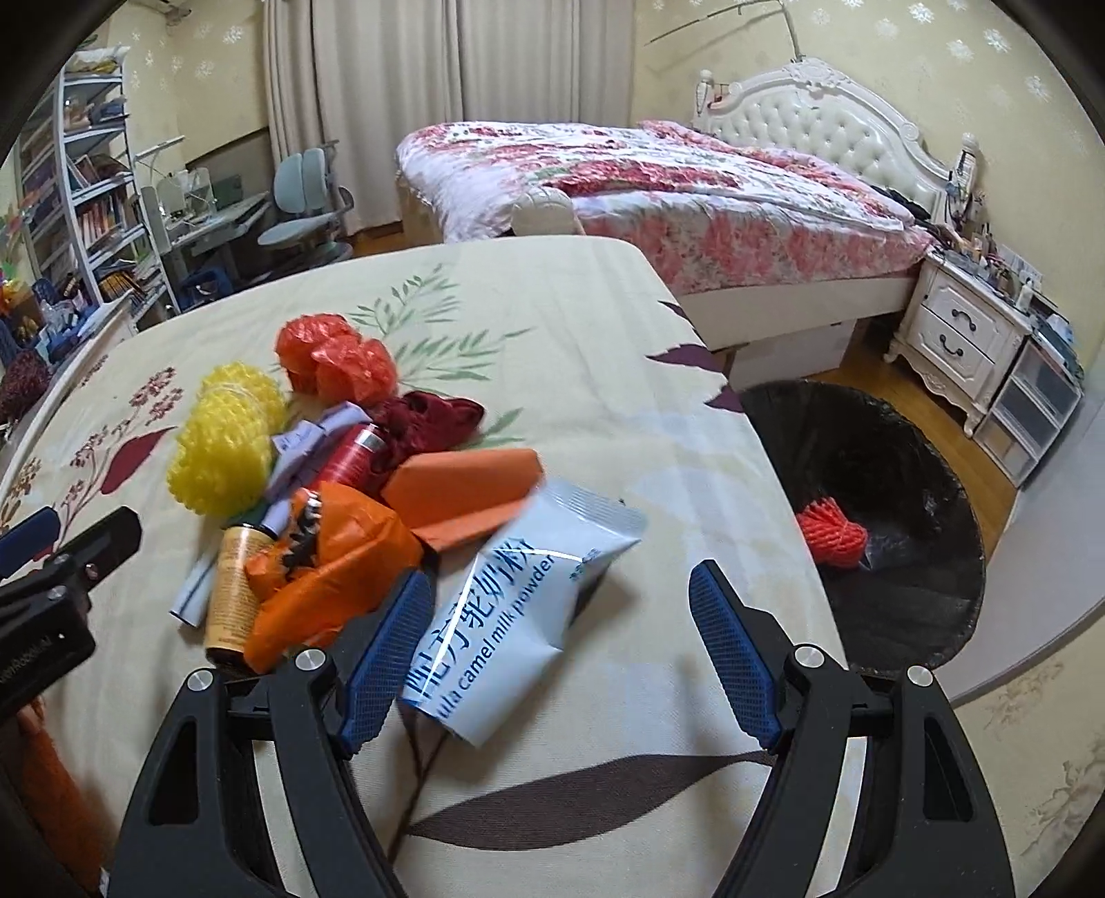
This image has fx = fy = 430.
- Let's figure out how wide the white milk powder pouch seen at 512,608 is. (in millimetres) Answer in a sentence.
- To fit around the white milk powder pouch seen at 512,608, the fingers should spread 32 millimetres.
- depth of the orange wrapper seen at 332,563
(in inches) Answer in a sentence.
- From the lens, the orange wrapper seen at 332,563 is about 4.1 inches away.
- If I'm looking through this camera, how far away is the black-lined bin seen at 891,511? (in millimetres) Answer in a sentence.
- The camera is separated from the black-lined bin seen at 891,511 by 315 millimetres.
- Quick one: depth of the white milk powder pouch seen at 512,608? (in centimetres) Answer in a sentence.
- The white milk powder pouch seen at 512,608 sits 11.0 centimetres from the camera.
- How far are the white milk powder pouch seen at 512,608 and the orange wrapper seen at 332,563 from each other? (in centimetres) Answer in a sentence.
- From the white milk powder pouch seen at 512,608 to the orange wrapper seen at 332,563 it is 5.2 centimetres.
